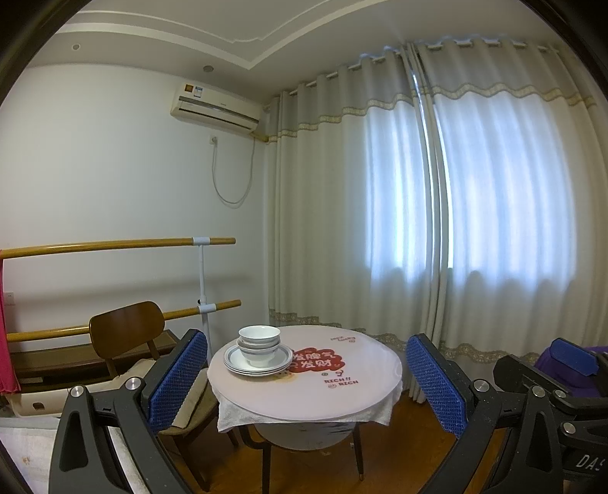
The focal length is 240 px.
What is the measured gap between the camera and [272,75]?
1764 mm

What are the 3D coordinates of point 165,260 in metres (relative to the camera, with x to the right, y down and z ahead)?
(-1.078, 0.092, 1.643)

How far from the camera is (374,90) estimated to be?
1.356 metres

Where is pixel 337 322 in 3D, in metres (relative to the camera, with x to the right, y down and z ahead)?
(0.257, 0.576, 1.757)

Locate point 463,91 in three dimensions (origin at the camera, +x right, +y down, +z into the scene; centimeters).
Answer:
(98.1, -98.8, 99.9)

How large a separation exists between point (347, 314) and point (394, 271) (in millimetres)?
482

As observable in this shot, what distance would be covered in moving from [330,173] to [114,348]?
5.630 feet

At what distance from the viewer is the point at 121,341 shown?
788 millimetres

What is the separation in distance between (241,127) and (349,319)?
6.339ft

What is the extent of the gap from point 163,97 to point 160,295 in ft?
5.464

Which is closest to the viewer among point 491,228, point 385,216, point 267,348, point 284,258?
point 267,348

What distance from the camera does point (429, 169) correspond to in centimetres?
120.2

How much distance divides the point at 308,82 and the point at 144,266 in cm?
208.6

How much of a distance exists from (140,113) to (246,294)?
1.923 meters

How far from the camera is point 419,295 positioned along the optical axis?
51.84 inches

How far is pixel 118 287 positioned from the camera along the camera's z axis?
52.86 inches

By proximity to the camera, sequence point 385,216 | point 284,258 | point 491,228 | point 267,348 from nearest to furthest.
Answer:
point 267,348 → point 491,228 → point 385,216 → point 284,258

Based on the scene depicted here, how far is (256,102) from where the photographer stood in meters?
2.198

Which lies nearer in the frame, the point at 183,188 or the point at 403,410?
the point at 403,410

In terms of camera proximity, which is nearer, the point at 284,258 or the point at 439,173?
the point at 439,173

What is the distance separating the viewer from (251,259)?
7.455 feet

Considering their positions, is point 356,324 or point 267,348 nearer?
point 267,348

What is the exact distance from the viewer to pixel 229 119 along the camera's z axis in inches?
73.46
